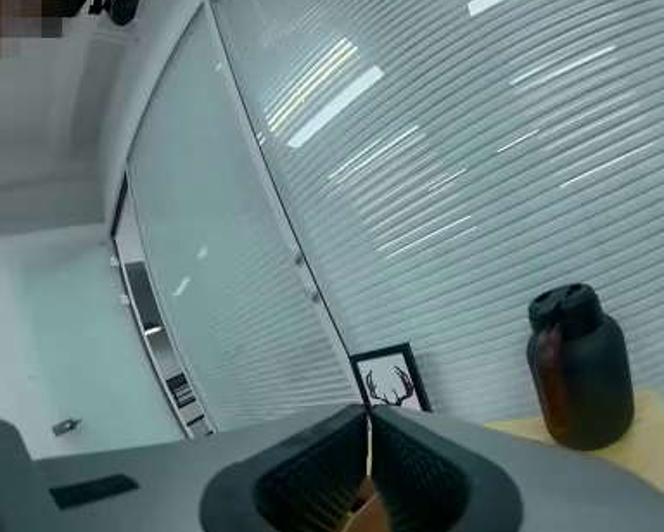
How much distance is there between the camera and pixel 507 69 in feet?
1.058

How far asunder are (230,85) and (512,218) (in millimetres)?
841

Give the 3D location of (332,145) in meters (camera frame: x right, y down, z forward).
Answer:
(-0.003, -0.263, 0.550)

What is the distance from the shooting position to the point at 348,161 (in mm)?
533

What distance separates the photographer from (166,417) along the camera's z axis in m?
1.784

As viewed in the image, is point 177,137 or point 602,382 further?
point 177,137

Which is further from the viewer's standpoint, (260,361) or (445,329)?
(260,361)

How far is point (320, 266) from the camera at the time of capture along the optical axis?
2.036ft

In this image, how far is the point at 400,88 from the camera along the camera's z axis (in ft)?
1.448

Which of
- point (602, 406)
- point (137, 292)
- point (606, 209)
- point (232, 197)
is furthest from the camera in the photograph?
point (137, 292)

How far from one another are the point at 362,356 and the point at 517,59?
643mm

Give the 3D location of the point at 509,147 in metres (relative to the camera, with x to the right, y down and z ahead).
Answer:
(0.283, -0.201, 0.349)

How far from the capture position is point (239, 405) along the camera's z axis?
0.990 metres

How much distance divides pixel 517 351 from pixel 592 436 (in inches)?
7.75

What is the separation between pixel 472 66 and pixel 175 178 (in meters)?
1.105

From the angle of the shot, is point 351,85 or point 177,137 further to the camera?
point 177,137

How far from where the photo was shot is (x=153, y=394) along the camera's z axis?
1.801m

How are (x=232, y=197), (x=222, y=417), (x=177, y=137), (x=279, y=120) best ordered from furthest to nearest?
(x=222, y=417) → (x=177, y=137) → (x=232, y=197) → (x=279, y=120)

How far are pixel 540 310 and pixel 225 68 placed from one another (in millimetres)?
1022

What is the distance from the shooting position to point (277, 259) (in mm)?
697

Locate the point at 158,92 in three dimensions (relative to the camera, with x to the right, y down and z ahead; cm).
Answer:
(-90.4, -87.2, 110.4)

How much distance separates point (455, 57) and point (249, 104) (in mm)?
558

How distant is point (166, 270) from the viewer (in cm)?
118.2
